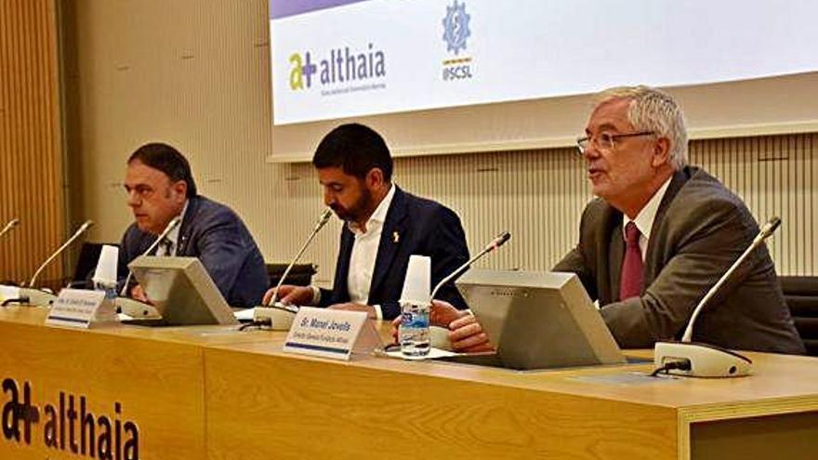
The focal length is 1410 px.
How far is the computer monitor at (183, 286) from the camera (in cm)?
364.8
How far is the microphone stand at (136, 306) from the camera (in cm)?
386.6
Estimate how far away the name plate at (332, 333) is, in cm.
277.3
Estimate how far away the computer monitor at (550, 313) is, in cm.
250.8
